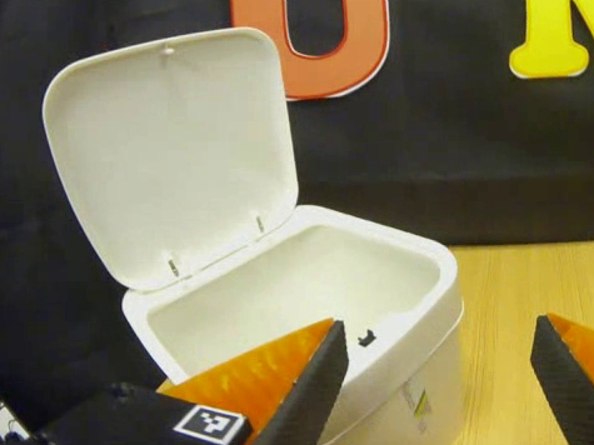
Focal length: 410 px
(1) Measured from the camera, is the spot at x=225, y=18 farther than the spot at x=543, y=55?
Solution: Yes.
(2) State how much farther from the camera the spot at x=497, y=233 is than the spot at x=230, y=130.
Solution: That's about 280 millimetres.
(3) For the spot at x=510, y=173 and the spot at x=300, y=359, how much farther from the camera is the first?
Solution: Around 393 millimetres deeper.
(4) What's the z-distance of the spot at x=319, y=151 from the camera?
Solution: It's about 637 millimetres away.
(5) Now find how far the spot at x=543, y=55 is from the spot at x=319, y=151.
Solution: Roughly 381 millimetres.
